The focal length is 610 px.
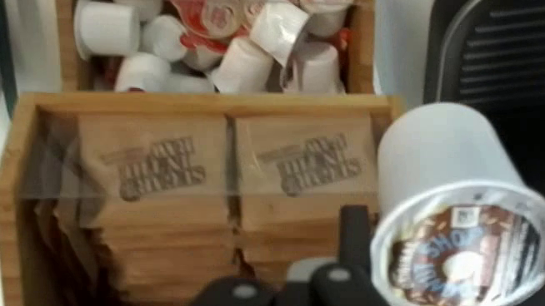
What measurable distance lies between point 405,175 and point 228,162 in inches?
5.17

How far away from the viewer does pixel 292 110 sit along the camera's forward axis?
286 millimetres

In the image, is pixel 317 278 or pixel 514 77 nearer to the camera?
pixel 317 278

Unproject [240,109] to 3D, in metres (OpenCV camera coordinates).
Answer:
(-0.014, -0.020, 0.283)

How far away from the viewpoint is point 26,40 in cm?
42.0

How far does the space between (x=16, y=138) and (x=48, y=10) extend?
17.7cm

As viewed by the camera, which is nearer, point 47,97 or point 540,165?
point 47,97

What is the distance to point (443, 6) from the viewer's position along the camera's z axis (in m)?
0.391

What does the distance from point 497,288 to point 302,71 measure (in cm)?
23.1

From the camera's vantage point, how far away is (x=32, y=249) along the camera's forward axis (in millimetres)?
254

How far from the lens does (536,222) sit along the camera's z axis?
0.144 metres

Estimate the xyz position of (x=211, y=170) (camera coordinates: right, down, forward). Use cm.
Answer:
(-2.6, 0.8, 27.0)

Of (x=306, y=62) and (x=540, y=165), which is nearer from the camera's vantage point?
(x=306, y=62)

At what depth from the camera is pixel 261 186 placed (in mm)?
267

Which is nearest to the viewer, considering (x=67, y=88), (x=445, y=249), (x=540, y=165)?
(x=445, y=249)

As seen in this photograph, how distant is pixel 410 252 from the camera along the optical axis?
14.8 cm

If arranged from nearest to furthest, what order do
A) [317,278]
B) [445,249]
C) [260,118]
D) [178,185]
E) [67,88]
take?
[317,278] < [445,249] < [178,185] < [260,118] < [67,88]

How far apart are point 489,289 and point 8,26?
13.94 inches

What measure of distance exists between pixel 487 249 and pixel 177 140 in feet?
0.537

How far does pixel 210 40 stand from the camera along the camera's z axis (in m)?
0.372

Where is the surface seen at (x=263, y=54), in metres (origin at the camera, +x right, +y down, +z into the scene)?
(-0.004, -0.057, 0.363)

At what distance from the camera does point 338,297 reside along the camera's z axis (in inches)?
4.50

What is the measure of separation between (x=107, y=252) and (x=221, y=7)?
0.158 meters
